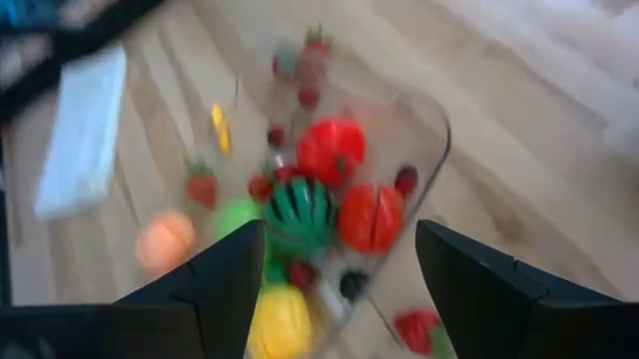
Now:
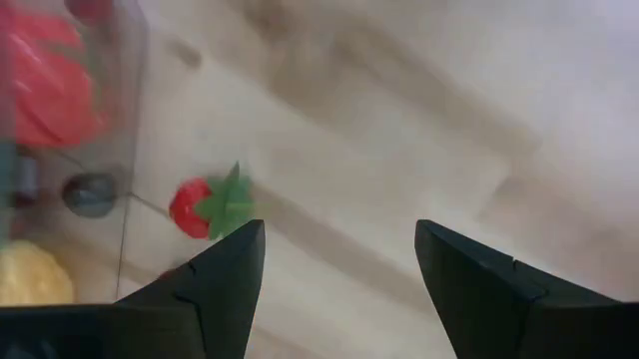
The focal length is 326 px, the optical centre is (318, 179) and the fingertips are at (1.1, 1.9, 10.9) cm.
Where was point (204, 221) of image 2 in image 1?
[427, 342]
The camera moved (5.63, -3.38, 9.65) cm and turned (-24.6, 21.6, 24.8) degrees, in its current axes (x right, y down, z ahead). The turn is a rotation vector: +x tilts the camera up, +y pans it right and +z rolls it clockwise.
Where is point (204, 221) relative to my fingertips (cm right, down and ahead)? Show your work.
Same point in image 1: (427, 342)
Lens distortion: small
With the camera's turn undone = (427, 342) rotated by (24.6, -21.6, -24.8) degrees = (320, 161)
Shift in x = 320 − 204 = 116 px
Pixels from centre = 320 − 318 = 2 px
Depth = (focal length × move right − pixels from centre × move ahead) ÷ shift = (326 × 5.63 − 2 × 9.65) ÷ 116 = (1835.38 − 19.3) ÷ 116 = 1816.08 ÷ 116 = 15.7 cm
Right of the camera = (x − centre x) × depth ÷ focal length = (204 − 318) × 15.7 ÷ 326 = -5.5 cm
Down from the camera = (y − centre y) × depth ÷ focal length = (221 − 179) × 15.7 ÷ 326 = 2.0 cm
From the fingertips = (right, down, depth) − fingertips = (-5.5, 2.0, 15.7) − (1.1, 1.9, 10.9) = (-6.6, 0.1, 4.8) cm
Between the fingers? no
